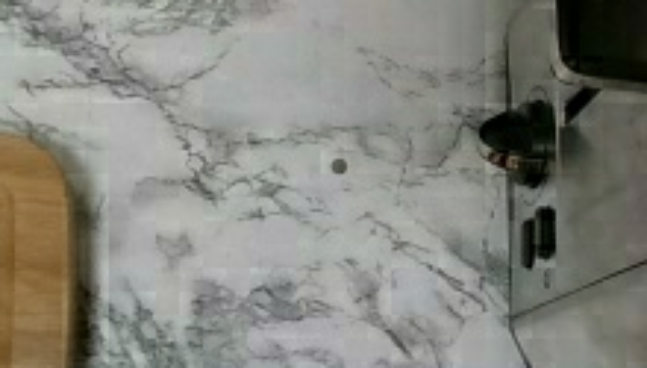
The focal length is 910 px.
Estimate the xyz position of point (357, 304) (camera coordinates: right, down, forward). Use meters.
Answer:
(0.012, 0.042, 0.322)

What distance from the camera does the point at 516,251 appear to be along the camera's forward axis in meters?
0.296

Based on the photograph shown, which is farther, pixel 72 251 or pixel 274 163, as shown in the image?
pixel 274 163

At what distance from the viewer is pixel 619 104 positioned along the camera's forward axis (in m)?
0.222

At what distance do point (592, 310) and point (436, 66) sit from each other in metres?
0.140

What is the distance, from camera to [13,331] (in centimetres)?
29.2

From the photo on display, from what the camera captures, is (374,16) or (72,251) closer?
(72,251)

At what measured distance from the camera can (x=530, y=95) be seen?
29.3 centimetres

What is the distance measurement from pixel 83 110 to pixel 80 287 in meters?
0.063

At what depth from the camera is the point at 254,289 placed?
0.320 m

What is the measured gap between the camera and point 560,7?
18.8 cm

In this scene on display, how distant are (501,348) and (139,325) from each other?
0.125m

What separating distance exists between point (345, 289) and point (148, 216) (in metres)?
0.073

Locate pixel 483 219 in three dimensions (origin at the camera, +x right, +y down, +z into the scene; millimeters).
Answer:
(60, 13, 335)

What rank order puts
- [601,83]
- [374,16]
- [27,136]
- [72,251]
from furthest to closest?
[374,16]
[27,136]
[72,251]
[601,83]

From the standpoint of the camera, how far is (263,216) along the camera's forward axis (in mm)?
328

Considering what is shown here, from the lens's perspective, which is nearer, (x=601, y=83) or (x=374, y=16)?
(x=601, y=83)

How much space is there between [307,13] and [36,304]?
143 millimetres

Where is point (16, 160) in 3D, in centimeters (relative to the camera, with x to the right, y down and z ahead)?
(-9.8, -0.8, 30.5)

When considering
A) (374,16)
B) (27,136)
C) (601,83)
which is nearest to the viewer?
(601,83)

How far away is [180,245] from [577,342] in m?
0.141

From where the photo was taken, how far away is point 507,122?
289 millimetres

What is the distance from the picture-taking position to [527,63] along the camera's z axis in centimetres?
30.5
